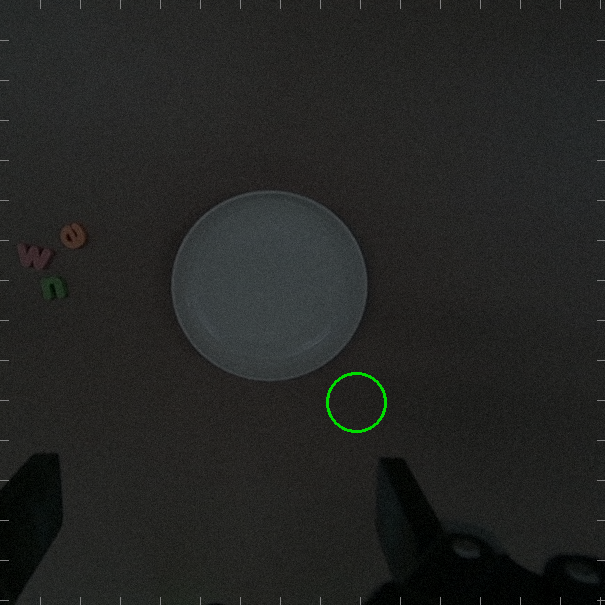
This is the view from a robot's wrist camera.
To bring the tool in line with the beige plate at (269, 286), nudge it right.
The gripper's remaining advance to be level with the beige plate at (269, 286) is forty centimetres.
